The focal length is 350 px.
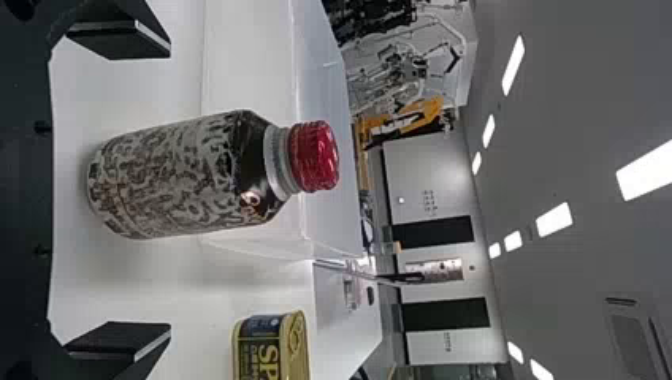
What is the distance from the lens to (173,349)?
22.9cm

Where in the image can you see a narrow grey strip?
(154, 35)

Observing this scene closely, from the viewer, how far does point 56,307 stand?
0.159m
